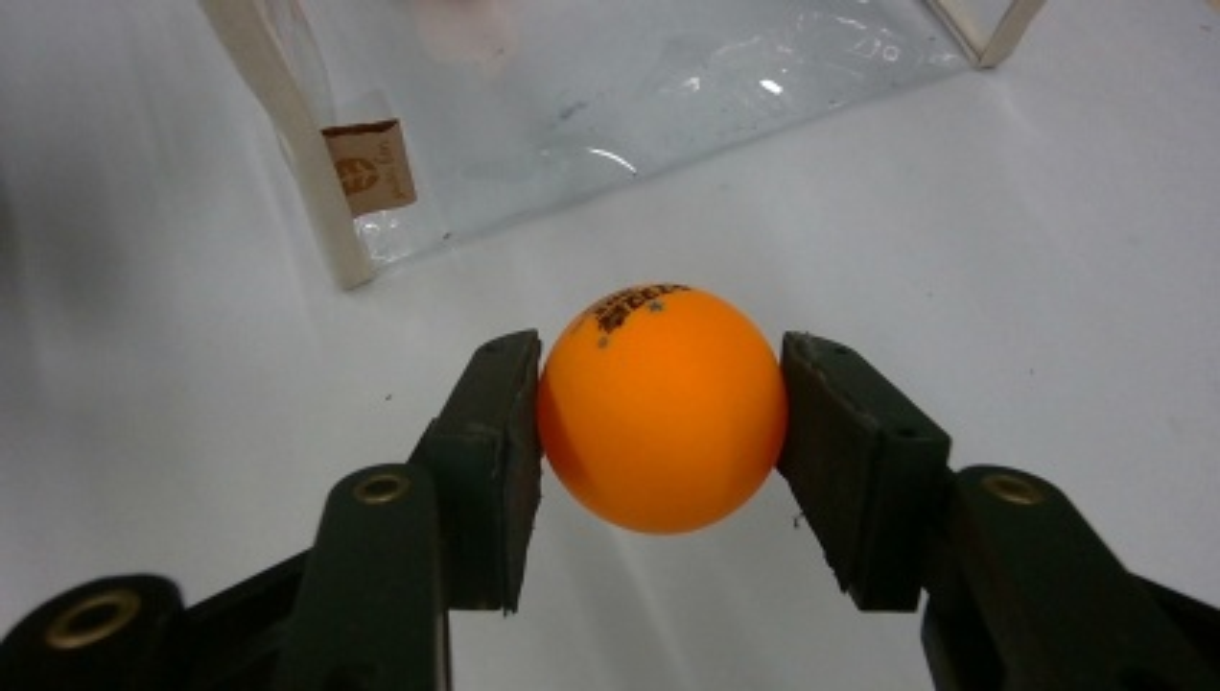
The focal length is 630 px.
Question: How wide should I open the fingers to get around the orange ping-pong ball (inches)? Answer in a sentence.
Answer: The orange ping-pong ball measures 1.3 inches across.

